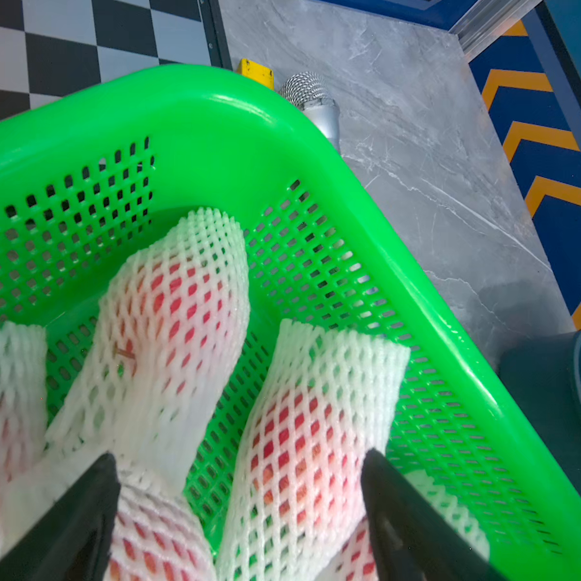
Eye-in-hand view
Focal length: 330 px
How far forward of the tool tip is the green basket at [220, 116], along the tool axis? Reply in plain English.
About 9.5 centimetres along the axis.

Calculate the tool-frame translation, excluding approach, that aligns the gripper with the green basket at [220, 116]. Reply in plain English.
You'd move 1.0 centimetres left and 8.5 centimetres up.

